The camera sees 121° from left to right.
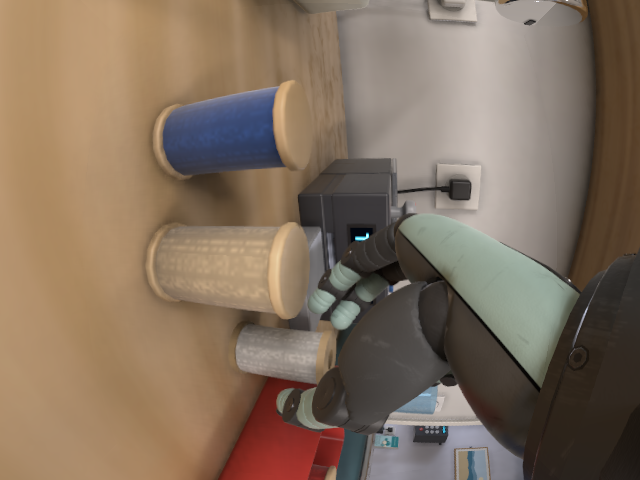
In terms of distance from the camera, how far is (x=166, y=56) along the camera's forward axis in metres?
0.095

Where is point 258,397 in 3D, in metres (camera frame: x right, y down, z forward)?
(-0.042, 0.108, 0.185)

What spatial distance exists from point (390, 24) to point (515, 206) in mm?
399

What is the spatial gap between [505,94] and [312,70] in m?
0.354

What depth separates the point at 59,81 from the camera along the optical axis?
0.177 ft

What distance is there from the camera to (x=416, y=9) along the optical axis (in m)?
0.387

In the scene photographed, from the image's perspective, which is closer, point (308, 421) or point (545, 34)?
point (308, 421)

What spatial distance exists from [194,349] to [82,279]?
0.068 meters

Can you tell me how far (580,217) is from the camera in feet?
1.484

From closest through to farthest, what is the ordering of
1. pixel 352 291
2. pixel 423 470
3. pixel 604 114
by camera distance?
pixel 352 291, pixel 604 114, pixel 423 470

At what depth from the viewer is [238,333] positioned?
0.517ft

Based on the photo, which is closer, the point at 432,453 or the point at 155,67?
the point at 155,67

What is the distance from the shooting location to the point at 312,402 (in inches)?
3.85

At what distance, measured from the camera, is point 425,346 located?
6.9 centimetres

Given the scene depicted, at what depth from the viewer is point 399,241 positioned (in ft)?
0.357

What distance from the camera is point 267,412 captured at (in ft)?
0.563

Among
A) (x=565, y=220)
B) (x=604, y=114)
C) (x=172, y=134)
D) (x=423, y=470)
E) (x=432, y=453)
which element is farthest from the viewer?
(x=432, y=453)

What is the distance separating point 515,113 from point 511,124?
0.072 ft

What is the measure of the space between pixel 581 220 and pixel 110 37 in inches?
28.28

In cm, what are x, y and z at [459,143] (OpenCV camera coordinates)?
(24.4, -16.8, 47.0)

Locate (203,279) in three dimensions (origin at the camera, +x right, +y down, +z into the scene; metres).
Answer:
(-0.037, 0.013, 0.092)

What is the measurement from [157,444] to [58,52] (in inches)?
5.64

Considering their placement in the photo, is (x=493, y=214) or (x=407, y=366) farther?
(x=493, y=214)
